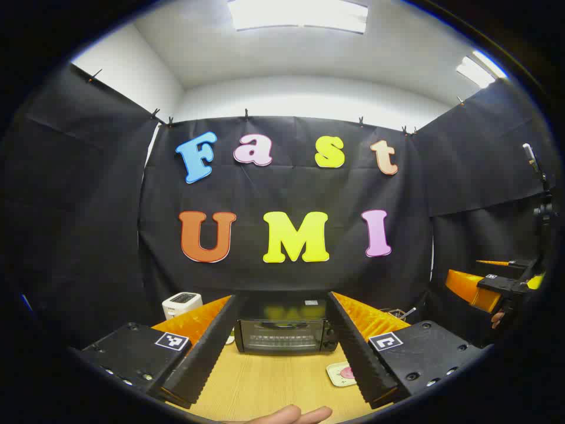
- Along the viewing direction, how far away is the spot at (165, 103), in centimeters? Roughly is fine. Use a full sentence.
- The distance between the lens and the spot at (165, 103) is 128 centimeters.
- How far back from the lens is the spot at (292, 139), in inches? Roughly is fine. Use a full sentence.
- In camera coordinates, the spot at (292, 139) has a depth of 41 inches.
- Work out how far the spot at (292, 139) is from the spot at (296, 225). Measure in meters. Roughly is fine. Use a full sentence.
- The 3D distance between the spot at (292, 139) and the spot at (296, 225) comes to 0.58 meters.
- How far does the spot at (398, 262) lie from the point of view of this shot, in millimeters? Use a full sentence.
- The distance between the lens and the spot at (398, 262) is 893 millimeters.
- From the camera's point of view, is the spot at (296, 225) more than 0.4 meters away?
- Yes.
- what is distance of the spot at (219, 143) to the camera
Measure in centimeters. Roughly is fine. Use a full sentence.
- Measured from the camera, the spot at (219, 143) is 101 centimeters away.
